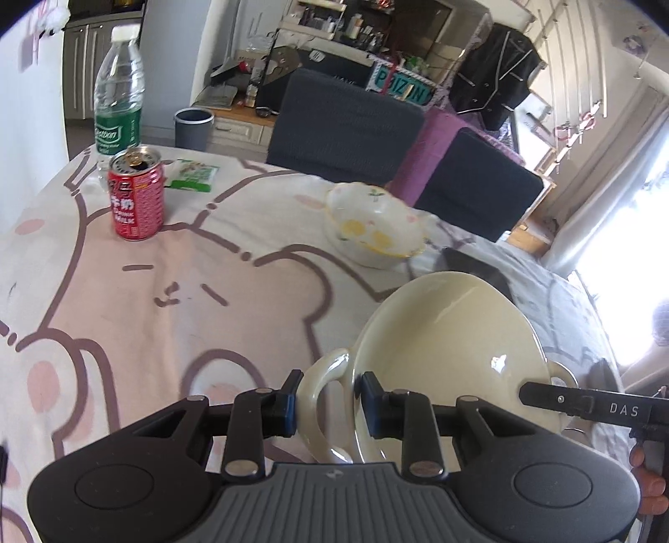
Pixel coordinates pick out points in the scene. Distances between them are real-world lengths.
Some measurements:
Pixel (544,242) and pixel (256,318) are 2.9 m apart.
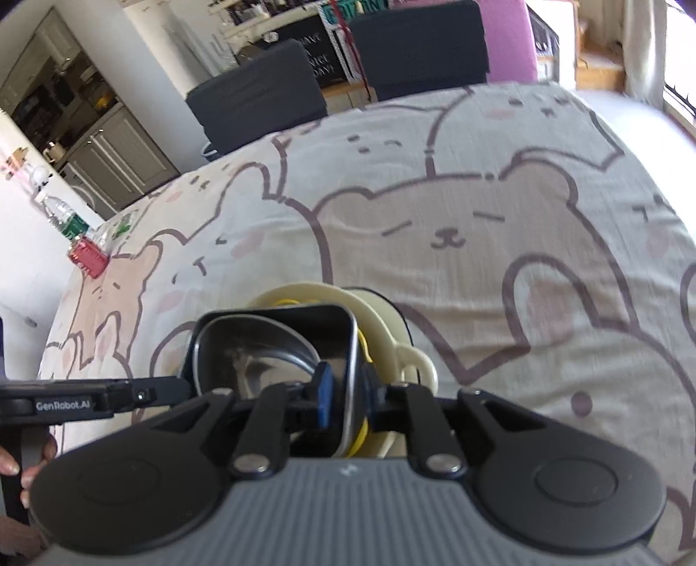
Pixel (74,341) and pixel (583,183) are 0.9 m apart.
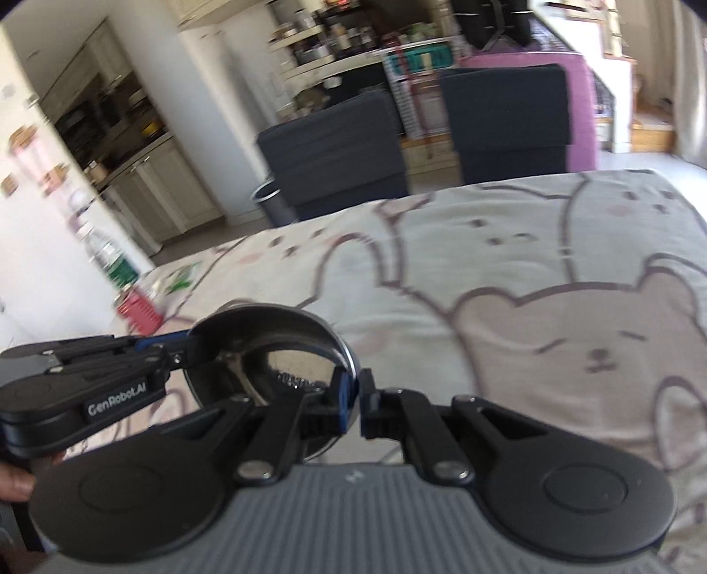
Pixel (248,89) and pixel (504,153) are 2.0 m apart.
